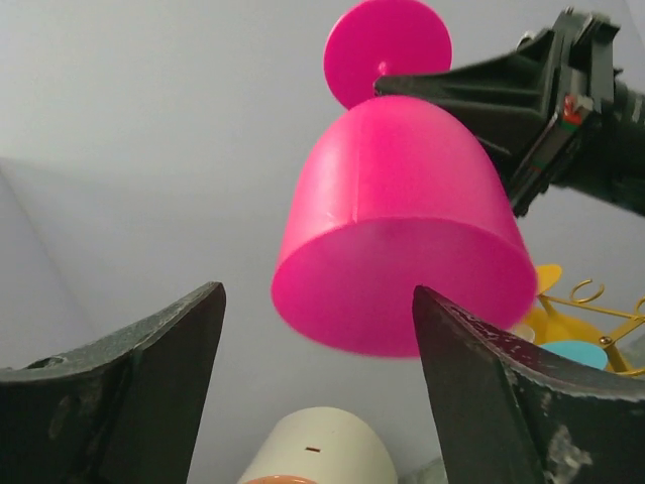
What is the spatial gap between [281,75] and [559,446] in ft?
2.38

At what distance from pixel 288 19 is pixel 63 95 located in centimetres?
40.4

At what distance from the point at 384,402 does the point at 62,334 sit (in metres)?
0.57

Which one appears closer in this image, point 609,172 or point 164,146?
point 609,172

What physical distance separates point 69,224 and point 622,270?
42.35 inches

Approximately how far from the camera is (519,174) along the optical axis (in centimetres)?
19.4

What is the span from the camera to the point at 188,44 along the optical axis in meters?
0.68

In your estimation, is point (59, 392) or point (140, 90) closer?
point (59, 392)

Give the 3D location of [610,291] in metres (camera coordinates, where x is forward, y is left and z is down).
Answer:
(0.819, -0.603, 0.105)

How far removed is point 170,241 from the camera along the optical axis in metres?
0.69

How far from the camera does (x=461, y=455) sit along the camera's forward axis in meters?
0.10

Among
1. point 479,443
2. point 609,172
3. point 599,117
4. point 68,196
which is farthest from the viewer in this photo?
point 68,196

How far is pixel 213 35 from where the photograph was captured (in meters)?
0.68

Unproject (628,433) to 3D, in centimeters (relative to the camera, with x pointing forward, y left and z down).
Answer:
(4.9, -3.8, 2.4)

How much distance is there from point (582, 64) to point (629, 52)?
852mm

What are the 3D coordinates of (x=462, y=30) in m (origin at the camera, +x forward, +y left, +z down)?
(0.748, -0.267, -0.403)

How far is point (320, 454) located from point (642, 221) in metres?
0.80

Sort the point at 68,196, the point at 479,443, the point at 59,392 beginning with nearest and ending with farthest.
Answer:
the point at 59,392
the point at 479,443
the point at 68,196

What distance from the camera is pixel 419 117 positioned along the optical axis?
5.95 inches

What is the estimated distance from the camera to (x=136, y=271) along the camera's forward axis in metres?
0.69

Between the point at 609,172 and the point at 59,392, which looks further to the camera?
the point at 609,172

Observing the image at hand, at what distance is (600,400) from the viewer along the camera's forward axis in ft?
0.17

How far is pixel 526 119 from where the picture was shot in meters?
0.17
